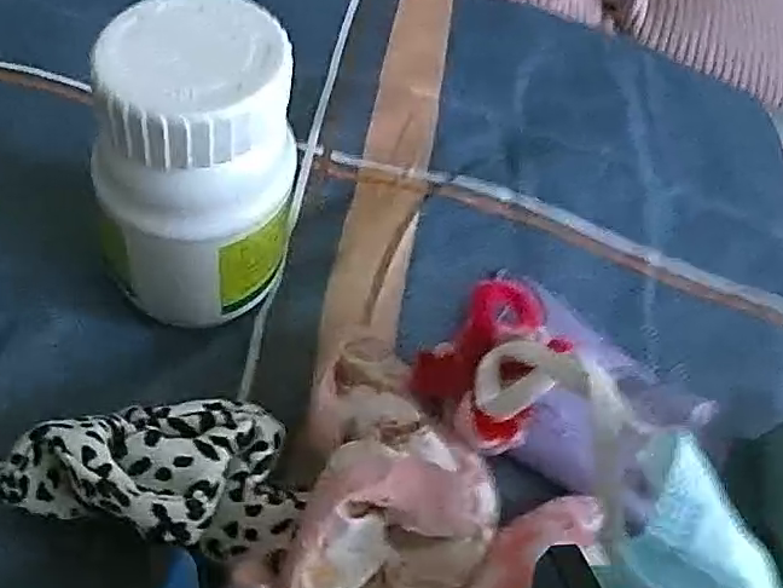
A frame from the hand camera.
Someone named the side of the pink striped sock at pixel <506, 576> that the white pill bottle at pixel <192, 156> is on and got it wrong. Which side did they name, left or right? right
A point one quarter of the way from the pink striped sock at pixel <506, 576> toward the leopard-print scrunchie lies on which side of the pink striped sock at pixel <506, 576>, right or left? left
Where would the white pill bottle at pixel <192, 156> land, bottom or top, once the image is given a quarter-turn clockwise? top
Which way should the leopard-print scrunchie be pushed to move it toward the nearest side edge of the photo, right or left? left
